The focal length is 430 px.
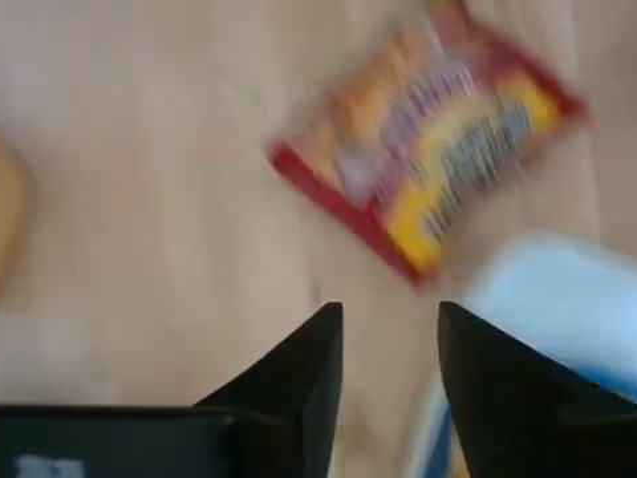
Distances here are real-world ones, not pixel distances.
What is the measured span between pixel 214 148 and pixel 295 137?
0.058 metres

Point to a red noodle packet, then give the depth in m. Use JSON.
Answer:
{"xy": [431, 126], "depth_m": 0.238}

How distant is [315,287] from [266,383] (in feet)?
0.717

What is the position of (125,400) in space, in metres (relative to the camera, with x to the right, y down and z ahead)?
(-0.131, 0.110, 0.300)

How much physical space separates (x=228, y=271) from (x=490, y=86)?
0.648ft

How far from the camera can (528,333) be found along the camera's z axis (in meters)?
0.251

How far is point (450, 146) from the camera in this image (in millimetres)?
240

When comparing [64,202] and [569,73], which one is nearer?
[569,73]

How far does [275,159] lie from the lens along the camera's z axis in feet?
0.889

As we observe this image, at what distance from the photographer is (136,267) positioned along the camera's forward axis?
0.982ft

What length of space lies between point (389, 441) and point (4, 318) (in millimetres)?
277

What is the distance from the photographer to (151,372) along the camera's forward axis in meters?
0.297

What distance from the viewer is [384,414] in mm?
278

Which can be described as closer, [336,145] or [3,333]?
[336,145]

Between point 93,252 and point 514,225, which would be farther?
point 93,252

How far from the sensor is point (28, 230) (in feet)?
1.014

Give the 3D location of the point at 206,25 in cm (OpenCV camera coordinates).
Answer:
(-7.5, -14.3, 29.4)

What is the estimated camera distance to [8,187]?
27.8 cm
